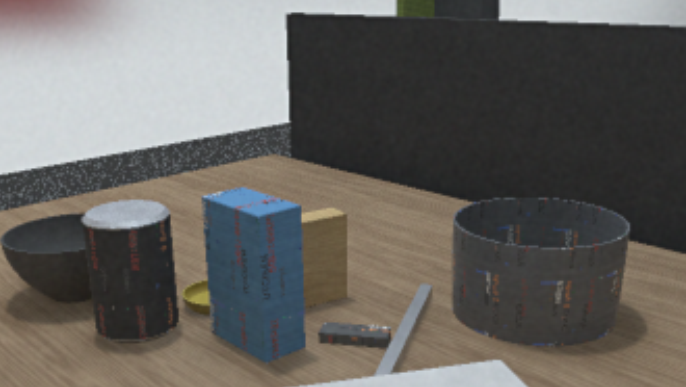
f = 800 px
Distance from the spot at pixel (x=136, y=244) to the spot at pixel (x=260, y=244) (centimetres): 11
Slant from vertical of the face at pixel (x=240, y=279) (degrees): 0
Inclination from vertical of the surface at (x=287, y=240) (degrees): 0
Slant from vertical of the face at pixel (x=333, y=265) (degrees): 0
